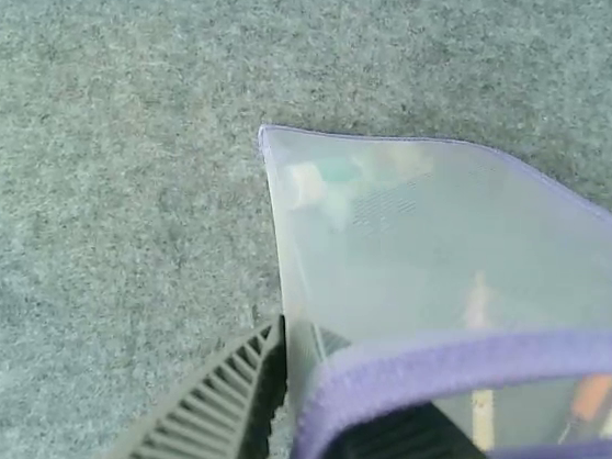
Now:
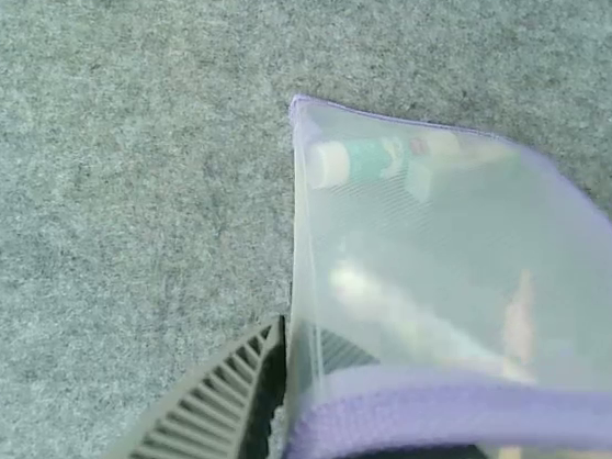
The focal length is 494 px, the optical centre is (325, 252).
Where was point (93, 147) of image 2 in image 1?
[49, 194]
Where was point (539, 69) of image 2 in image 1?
[472, 77]
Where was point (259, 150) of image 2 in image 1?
[211, 182]
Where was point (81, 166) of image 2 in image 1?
[39, 213]
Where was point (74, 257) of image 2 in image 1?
[38, 303]
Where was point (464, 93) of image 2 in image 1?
[403, 107]
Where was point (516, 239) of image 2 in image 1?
[465, 242]
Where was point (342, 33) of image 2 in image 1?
[281, 62]
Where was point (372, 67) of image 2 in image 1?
[312, 91]
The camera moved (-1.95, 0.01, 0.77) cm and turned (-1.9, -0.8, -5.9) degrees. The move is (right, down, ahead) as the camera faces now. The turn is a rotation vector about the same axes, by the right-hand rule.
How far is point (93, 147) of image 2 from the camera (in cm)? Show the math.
Same point in image 1: (49, 194)
Lens distortion: small
With the camera's turn undone = (49, 194) rotated by (1.9, 0.8, 5.9) degrees = (65, 150)
Disparity in x = 65 - 93 = -28 px
Pixels from centre = 65 - 325 = -260 px
Depth = (focal length * move right - pixels from centre * move ahead) / disparity = (494 * (-1.95) - (-260) * 0.77) / (-28) = (-963.3 - (-200.2)) / (-28) = -763.1 / (-28) = 27.3 cm
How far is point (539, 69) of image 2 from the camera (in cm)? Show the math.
Same point in image 1: (472, 77)
Lens distortion: small
With the camera's turn undone = (472, 77) rotated by (1.9, 0.8, 5.9) degrees = (500, 74)
Disparity in x = 500 - 539 = -39 px
Pixels from centre = 500 - 325 = 175 px
Depth = (focal length * move right - pixels from centre * move ahead) / disparity = (494 * (-1.95) - 175 * 0.77) / (-39) = (-963.3 - 134.75) / (-39) = -1098.05 / (-39) = 28.2 cm
